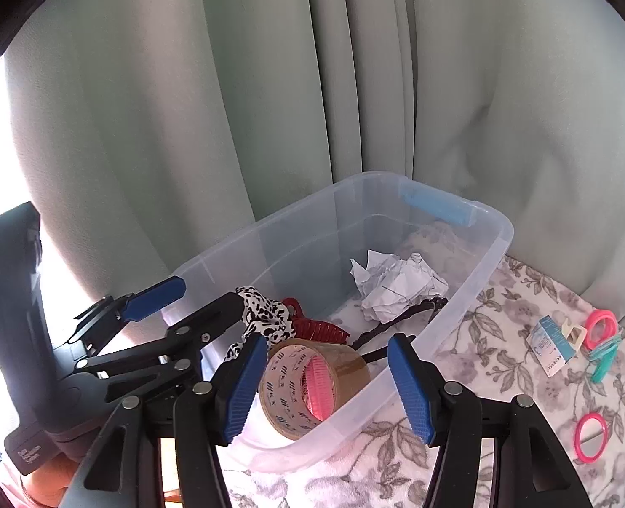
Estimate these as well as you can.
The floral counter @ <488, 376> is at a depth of 27.4 cm.
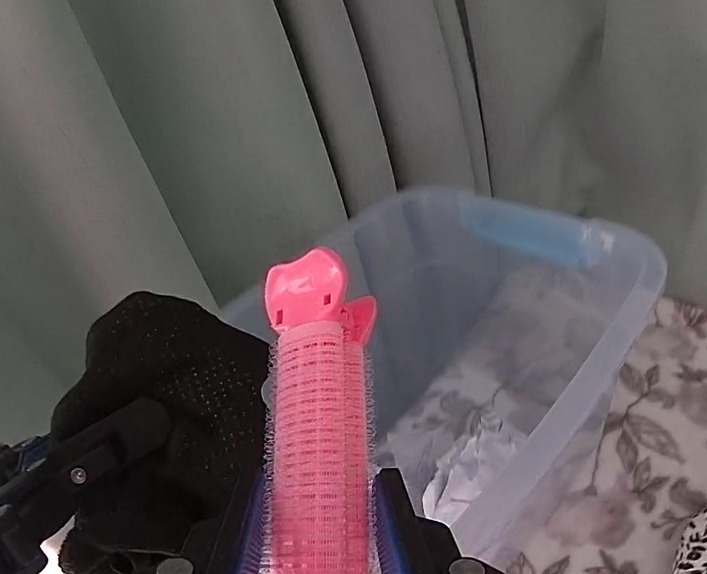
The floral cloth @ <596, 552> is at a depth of 25.7 cm.
